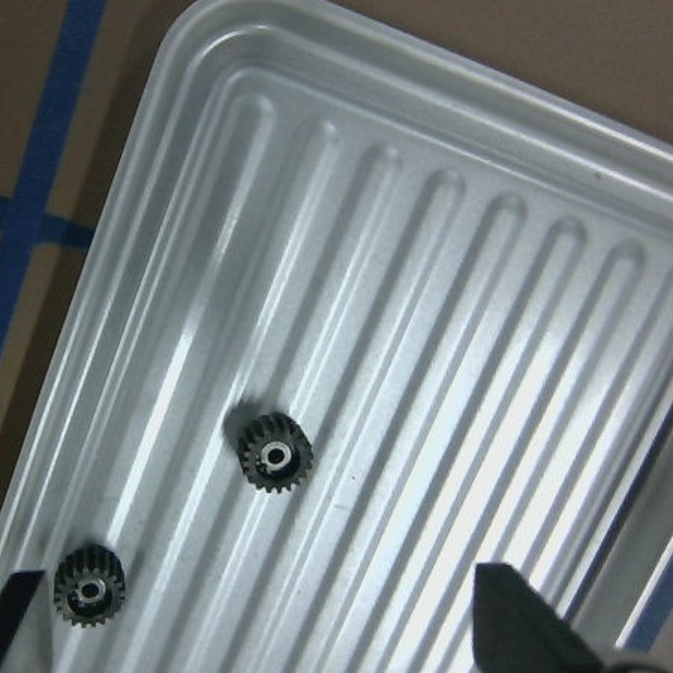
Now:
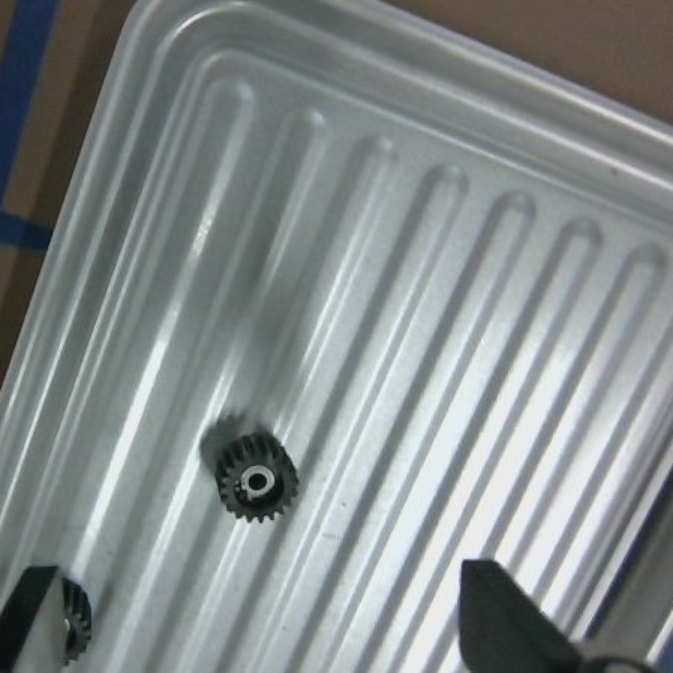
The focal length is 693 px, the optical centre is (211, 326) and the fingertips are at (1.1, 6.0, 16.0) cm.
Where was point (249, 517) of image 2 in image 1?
[268, 488]
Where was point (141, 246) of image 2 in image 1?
[171, 244]
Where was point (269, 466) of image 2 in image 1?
[286, 442]
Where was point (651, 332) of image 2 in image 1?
[631, 320]
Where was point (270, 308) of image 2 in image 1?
[287, 299]
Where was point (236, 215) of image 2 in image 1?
[256, 215]
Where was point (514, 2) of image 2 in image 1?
[507, 24]
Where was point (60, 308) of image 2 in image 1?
[99, 300]
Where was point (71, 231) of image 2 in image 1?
[110, 232]
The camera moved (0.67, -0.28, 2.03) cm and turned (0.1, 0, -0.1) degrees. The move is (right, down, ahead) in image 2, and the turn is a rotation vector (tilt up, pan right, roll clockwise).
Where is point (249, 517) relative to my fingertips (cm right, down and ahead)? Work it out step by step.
Same point in image 1: (268, 488)
Lens distortion: small
Corrected for the turn = (268, 488) rotated by (-0.1, 0, 0.1) degrees = (268, 489)
Parallax in y = 489 − 517 = -28 px
Pixels from centre = 489 − 326 = 163 px
Depth = (focal length × move down − pixels from centre × move ahead) / parallax = (693 × (-0.28) − 163 × 2.03) / (-28) = (-194.04 − 330.89) / (-28) = -524.93 / (-28) = 18.7 cm
Right of the camera = (x − centre x) × depth / focal length = (249 − 211) × 18.7 / 693 = 1.0 cm
Down from the camera = (y − centre y) × depth / focal length = (517 − 326) × 18.7 / 693 = 5.2 cm
From the fingertips = (right, down, depth) − fingertips = (1.0, 5.2, 18.7) − (1.1, 6.0, 16.0) = (-0.1, -0.8, 2.7) cm
Between the fingers? no
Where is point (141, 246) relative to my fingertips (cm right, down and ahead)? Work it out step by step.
Same point in image 1: (171, 244)
Lens distortion: small
Corrected for the turn = (171, 244) rotated by (-0.1, 0, 0.1) degrees = (171, 245)
Parallax in x = 171 − 141 = 30 px
Pixels from centre = 171 − 211 = -40 px
Depth = (focal length × move right − pixels from centre × move ahead) / parallax = (693 × 0.67 − (-40) × 2.03) / 30 = (464.31 − (-81.2)) / 30 = 545.51 / 30 = 18.2 cm
Right of the camera = (x − centre x) × depth / focal length = (141 − 211) × 18.2 / 693 = -1.8 cm
Down from the camera = (y − centre y) × depth / focal length = (246 − 326) × 18.2 / 693 = -2.1 cm
From the fingertips = (right, down, depth) − fingertips = (-1.8, -2.1, 18.2) − (1.1, 6.0, 16.0) = (-2.9, -8.1, 2.2) cm
Between the fingers? no
